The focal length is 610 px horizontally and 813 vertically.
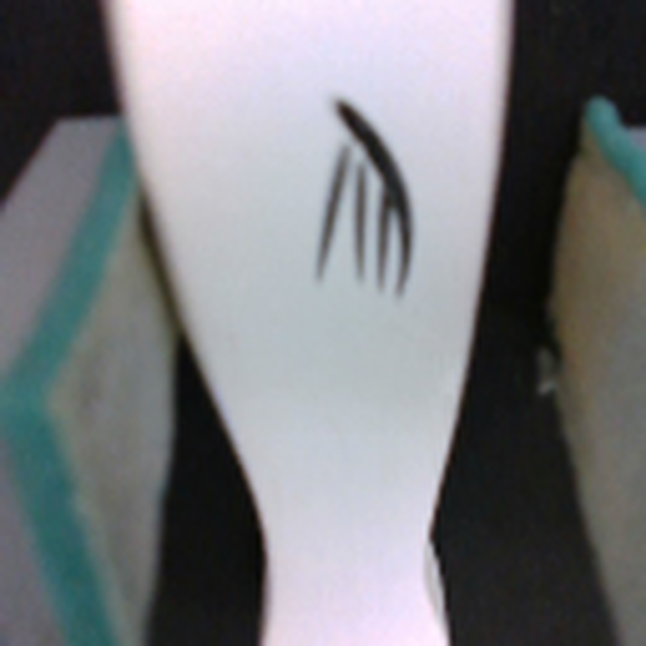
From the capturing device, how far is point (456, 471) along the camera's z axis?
80 millimetres

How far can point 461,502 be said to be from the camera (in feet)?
0.27

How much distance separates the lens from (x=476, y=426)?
7.8cm

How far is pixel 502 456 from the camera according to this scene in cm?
8.0
